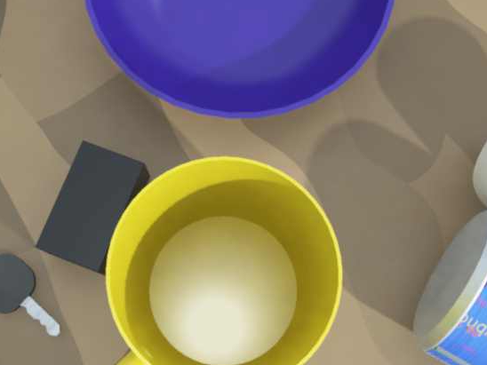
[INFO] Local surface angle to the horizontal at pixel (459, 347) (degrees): 57
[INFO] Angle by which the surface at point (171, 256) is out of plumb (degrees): 90
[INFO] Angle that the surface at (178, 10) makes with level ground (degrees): 0
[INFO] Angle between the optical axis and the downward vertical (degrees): 12
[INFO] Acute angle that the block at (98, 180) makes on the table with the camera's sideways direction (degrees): 69
